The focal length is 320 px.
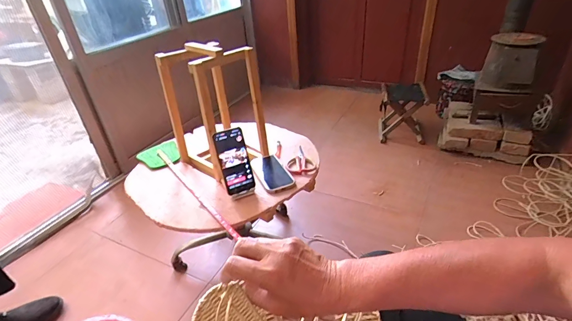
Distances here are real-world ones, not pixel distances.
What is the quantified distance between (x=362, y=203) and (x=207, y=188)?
0.73 m

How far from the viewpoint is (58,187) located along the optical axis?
1902 millimetres

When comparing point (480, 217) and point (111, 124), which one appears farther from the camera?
point (111, 124)

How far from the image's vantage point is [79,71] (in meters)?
1.36

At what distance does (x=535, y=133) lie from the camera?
57.25 inches

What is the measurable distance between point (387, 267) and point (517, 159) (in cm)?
144.1

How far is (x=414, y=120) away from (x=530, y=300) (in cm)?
148.8

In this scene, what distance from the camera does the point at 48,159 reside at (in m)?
2.14

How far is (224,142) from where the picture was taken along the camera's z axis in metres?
0.78

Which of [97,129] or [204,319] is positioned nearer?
[204,319]

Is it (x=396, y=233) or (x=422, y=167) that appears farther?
(x=422, y=167)

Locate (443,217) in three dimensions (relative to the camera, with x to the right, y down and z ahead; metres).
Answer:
(0.610, 0.220, 1.261)

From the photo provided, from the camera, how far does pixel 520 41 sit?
1305 mm

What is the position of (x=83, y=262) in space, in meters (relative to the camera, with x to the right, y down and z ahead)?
(-0.749, 0.378, 1.198)

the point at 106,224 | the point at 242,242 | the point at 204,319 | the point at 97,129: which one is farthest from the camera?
the point at 97,129

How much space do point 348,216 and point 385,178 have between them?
31.7 cm

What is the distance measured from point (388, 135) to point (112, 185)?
4.728 feet

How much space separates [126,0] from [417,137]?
154.5 centimetres

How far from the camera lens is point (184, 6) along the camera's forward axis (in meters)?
1.71

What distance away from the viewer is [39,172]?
2077 millimetres

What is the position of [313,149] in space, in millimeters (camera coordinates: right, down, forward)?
(88, -36, 1024)

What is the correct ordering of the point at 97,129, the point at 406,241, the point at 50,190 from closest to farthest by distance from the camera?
the point at 406,241 → the point at 97,129 → the point at 50,190

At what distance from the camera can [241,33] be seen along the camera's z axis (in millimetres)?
2197
